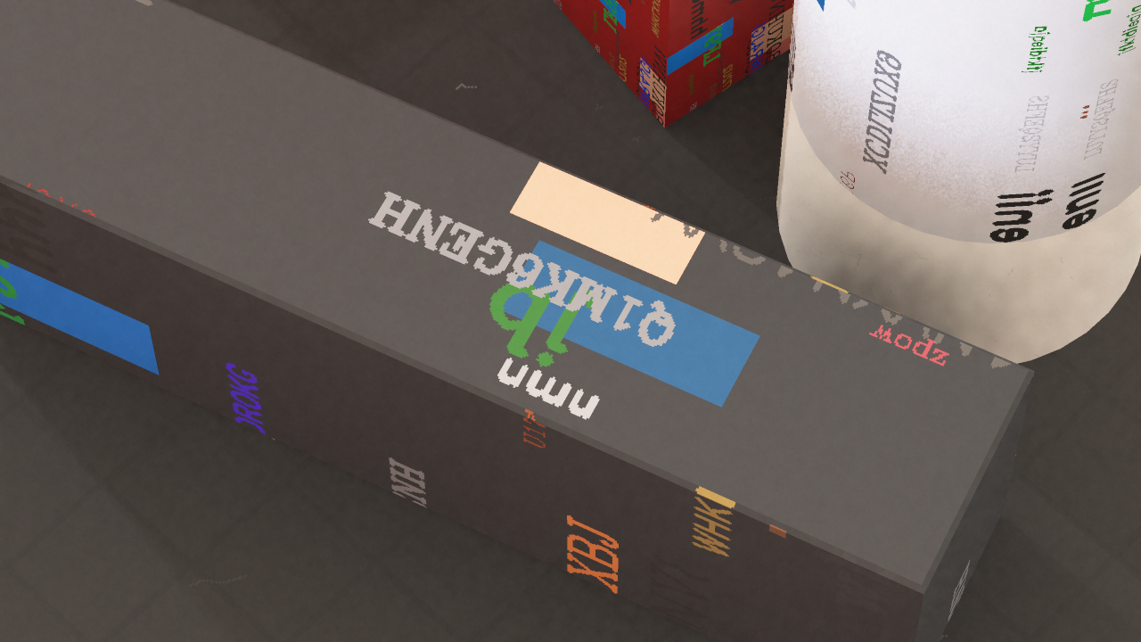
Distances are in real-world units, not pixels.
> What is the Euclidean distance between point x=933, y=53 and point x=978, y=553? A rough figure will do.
Estimated: 9cm.
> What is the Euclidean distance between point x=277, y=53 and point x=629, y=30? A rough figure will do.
Estimated: 7cm.
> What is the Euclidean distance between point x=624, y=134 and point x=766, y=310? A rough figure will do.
Estimated: 8cm.
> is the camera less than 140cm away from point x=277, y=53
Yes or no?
Yes
